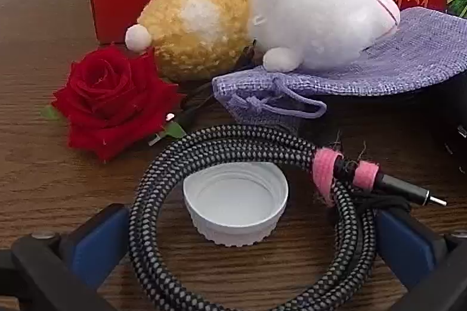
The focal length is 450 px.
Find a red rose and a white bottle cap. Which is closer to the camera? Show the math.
Red rose: pixel (113, 99), depth ≈ 19.6 cm
White bottle cap: pixel (235, 204), depth ≈ 16.9 cm
Depths: 16.9 < 19.6
Answer: white bottle cap
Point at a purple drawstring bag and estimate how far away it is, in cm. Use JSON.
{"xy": [435, 45], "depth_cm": 20.5}
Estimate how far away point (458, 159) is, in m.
0.22
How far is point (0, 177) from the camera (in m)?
0.19
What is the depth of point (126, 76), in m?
0.20
